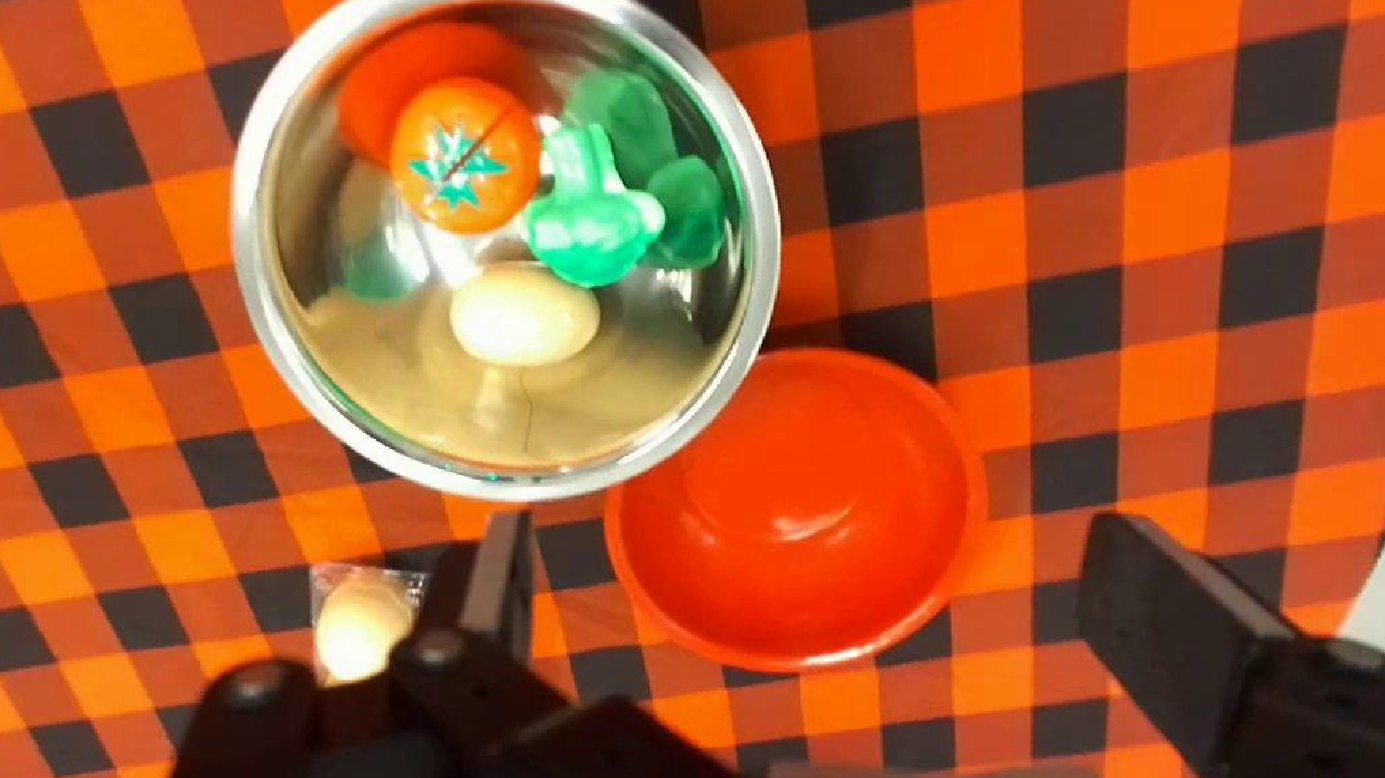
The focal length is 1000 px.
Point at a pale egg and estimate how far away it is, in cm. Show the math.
Location: (524, 317)
Edges: (449, 314), (600, 314)
Size in pixels = 600 - 449 = 151 px
Physical size ~ 6.4 cm
Distance = focal length * physical size / size in pixels = 1000 * 6.4 / 151 = 42.4 cm
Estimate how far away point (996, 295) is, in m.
0.436
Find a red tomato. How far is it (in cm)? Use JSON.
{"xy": [465, 161], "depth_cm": 37.0}
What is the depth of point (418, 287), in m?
0.436
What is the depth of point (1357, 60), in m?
0.385
